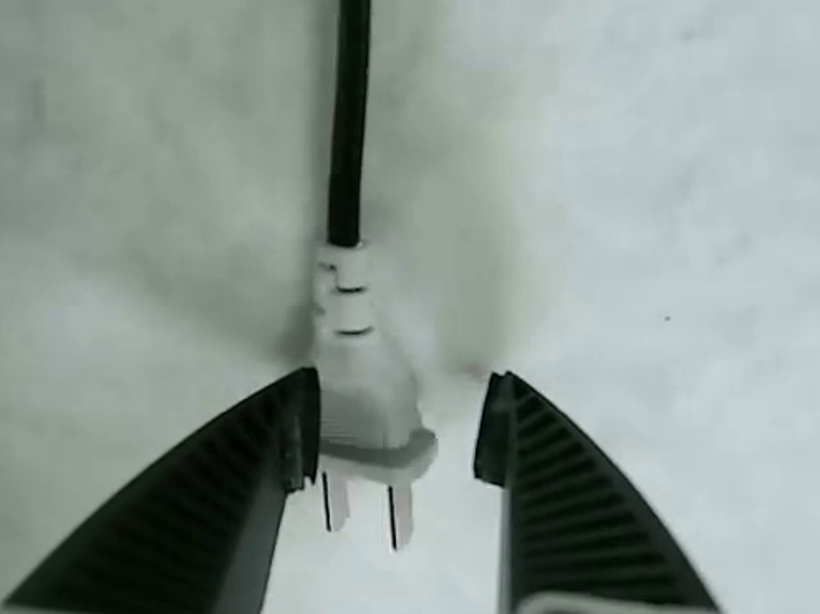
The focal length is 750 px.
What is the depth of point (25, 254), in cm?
11.8
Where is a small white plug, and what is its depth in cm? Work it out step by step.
Pixel: (376, 439)
Edge pixels: (321, 399), (417, 393)
Apparent size = √((417 - 321)² + (399 - 393)²) = 96 px
Physical size ≈ 1.6 cm
Distance from the camera = focal length × physical size / apparent size = 750 × 1.6 / 96 = 12.5 cm
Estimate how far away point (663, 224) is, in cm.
11.1
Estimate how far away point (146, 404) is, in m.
0.131
